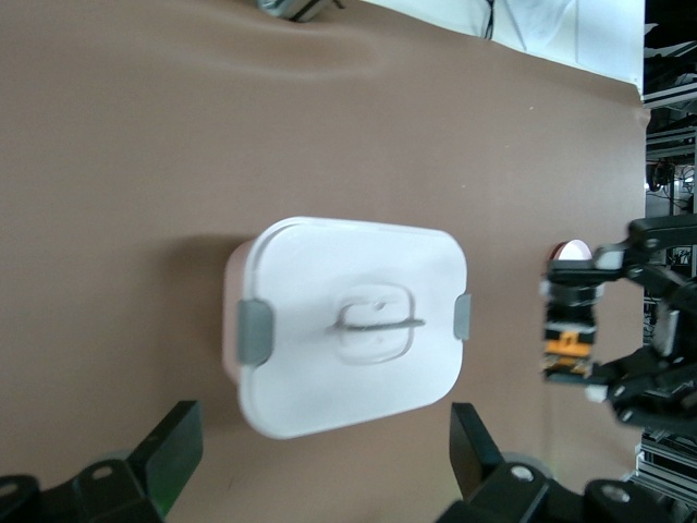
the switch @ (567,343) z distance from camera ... 0.347 meters
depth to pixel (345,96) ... 0.647 meters
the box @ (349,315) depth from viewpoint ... 0.485 meters
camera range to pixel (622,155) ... 1.184 meters
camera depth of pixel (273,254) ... 0.426 meters
